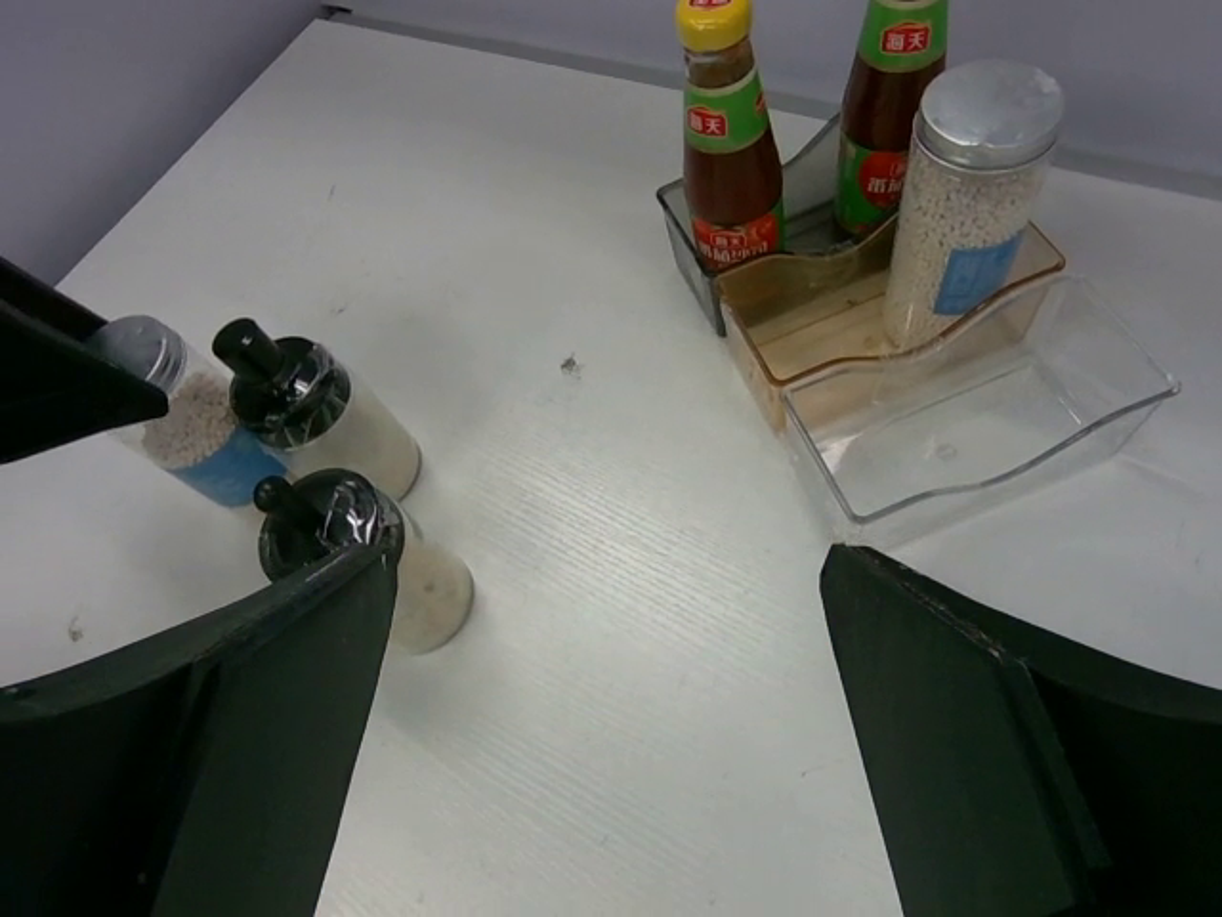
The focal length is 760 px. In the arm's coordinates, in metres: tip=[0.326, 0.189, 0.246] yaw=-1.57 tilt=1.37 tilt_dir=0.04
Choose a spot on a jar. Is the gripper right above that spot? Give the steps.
Jar: at (986, 125)
Where the gripper would land: (717, 745)
Offset right in the picture ≈ 0.139 m
Offset up in the picture ≈ 0.213 m
Picture right, in the arm's axes = (cos(yaw), sin(yaw)) = (cos(-1.57), sin(-1.57)) = (0.001, -1.000)
Picture up, in the arm's axes = (-sin(yaw), cos(yaw)) = (1.000, 0.001)
Move = offset right × picture right + offset up × picture up = 0.139 × (0.001, -1.000) + 0.213 × (1.000, 0.001) = (0.213, -0.139) m
New position = tip + move = (0.326, 0.189) + (0.213, -0.139) = (0.539, 0.050) m
Length of the move = √(0.213² + (-0.139)²) = 0.254 m
Lined up (within 0.02 m)? 0.254 ≥ 0.02, so no
